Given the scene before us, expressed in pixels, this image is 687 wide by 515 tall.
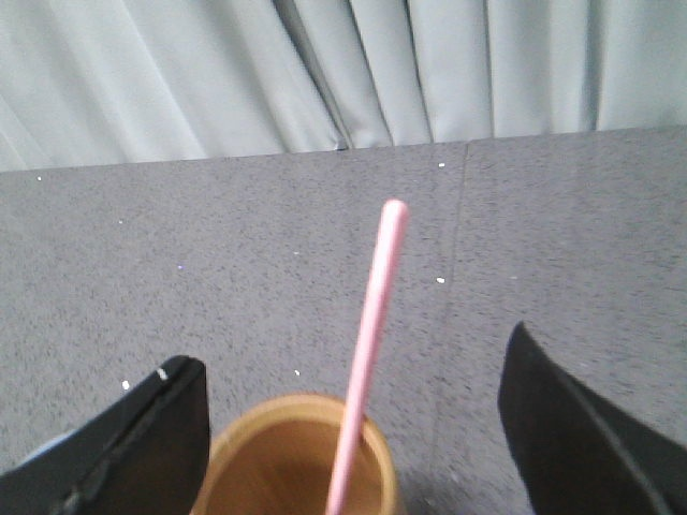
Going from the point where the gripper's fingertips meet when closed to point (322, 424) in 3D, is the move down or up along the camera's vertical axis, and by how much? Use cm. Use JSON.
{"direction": "down", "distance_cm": 4.7}

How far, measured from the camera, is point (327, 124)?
2.133 ft

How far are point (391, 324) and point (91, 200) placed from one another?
48.5 centimetres

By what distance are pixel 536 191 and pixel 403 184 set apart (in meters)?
0.137

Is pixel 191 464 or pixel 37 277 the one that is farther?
pixel 37 277

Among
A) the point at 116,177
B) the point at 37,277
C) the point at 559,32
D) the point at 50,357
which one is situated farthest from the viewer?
the point at 116,177

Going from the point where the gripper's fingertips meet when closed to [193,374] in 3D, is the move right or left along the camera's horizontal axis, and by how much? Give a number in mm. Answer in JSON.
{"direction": "left", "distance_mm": 32}

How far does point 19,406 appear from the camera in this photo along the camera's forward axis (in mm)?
448

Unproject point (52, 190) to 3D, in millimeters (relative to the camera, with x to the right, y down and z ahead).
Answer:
(-411, -78, 761)

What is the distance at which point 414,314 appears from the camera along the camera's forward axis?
0.431 meters

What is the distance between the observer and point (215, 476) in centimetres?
21.8

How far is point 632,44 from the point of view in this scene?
1.696 feet

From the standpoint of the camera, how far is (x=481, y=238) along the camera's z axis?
0.485 meters

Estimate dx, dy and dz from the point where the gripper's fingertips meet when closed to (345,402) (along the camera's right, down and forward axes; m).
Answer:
(-0.001, 0.035, 0.110)

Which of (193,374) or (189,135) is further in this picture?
(189,135)

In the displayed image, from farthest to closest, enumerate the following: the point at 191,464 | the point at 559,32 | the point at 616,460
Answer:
the point at 559,32 → the point at 191,464 → the point at 616,460

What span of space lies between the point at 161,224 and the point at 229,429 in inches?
17.35

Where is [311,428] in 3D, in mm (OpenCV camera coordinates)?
(-13, 82, 236)

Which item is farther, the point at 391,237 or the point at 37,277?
the point at 37,277

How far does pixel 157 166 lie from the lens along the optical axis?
29.41 inches

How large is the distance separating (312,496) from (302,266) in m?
0.269

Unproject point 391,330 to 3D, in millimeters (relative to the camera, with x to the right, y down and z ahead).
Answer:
(41, 69, 422)

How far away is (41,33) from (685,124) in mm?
759

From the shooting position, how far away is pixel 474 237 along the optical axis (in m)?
0.488

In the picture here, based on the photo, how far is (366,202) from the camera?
570 mm

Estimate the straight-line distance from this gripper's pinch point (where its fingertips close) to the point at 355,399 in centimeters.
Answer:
9.9

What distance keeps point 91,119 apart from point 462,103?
50.7 cm
